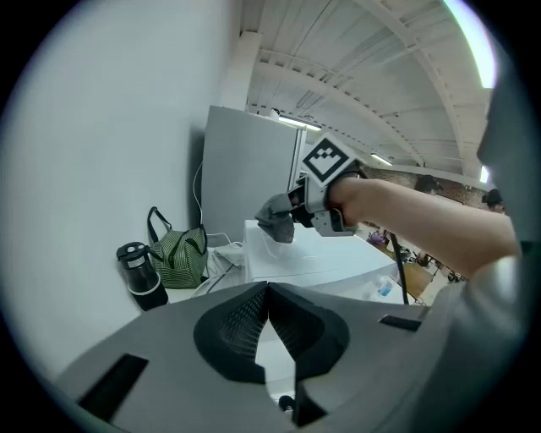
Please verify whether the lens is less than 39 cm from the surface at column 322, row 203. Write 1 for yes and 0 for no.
1
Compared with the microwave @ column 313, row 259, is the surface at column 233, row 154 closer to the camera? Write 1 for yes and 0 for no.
0
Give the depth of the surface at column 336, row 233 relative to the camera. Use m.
About 0.204 m from the camera.
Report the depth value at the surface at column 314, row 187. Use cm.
That's 21.0 cm.
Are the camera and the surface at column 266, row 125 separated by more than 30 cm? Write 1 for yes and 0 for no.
1
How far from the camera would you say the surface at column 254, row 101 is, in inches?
Somewhere near 80.6 in.
